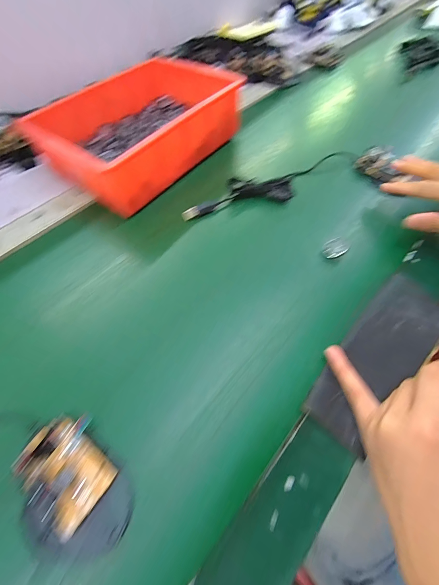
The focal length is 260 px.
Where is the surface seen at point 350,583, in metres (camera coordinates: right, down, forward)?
(0.156, 0.346, 0.317)

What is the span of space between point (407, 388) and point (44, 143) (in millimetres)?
492

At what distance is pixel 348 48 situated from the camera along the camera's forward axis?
27.57 inches

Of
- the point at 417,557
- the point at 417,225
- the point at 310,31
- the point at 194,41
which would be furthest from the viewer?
the point at 310,31

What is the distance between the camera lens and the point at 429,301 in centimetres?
28.1

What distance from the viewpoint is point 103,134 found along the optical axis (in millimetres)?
449

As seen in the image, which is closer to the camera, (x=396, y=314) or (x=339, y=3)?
(x=396, y=314)

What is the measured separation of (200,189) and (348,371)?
351 mm

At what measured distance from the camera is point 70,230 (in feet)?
1.202

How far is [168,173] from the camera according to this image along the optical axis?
1.306 feet

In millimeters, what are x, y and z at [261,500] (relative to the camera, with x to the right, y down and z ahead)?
(34, 170, 217)

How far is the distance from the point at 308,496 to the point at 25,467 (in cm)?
22.8

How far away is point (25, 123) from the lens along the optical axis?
36.5 centimetres

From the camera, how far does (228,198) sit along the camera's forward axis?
15.38 inches

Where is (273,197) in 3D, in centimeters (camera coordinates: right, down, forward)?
(8.0, -14.1, 39.1)

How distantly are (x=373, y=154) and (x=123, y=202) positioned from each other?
0.387 metres

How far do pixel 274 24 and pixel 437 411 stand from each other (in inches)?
38.88

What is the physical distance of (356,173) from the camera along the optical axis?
42.5 centimetres

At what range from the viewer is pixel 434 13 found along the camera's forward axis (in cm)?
73.3

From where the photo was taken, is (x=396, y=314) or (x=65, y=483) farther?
(x=396, y=314)

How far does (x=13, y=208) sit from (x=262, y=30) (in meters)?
0.803

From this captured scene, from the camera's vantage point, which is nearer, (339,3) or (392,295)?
(392,295)

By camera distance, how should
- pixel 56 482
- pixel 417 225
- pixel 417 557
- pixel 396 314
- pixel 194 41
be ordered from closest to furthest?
pixel 417 557
pixel 56 482
pixel 396 314
pixel 417 225
pixel 194 41
